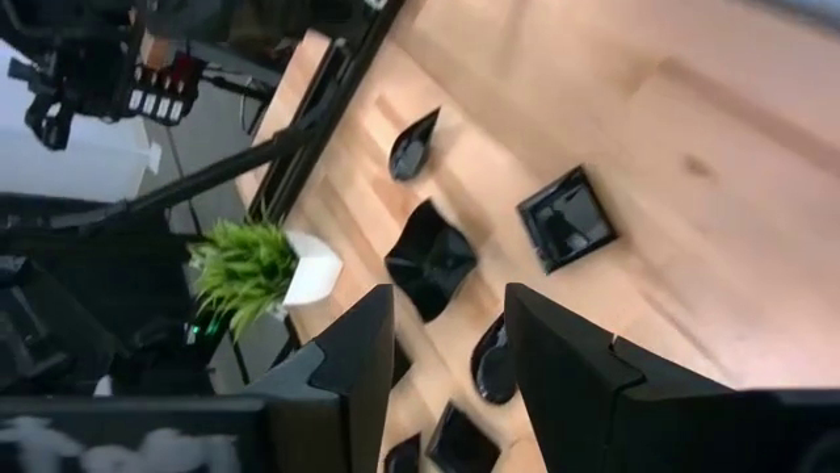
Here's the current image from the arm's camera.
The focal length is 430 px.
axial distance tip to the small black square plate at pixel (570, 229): 21.0 cm
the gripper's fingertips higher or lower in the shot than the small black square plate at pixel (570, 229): lower
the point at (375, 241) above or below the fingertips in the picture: above
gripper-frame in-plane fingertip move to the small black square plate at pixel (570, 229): 10.5 cm to the right, 5.6 cm down
